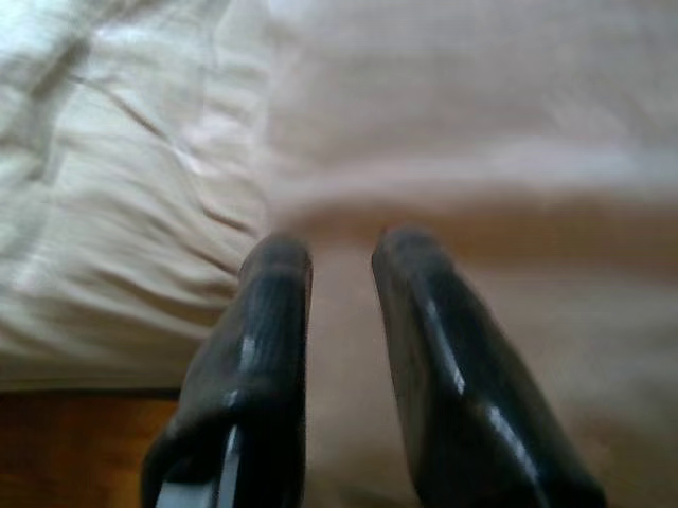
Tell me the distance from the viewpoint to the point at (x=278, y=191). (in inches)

Approx. 8 in

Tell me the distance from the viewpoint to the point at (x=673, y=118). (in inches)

Approx. 7 in

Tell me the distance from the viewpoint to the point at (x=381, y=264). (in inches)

Approx. 4 in

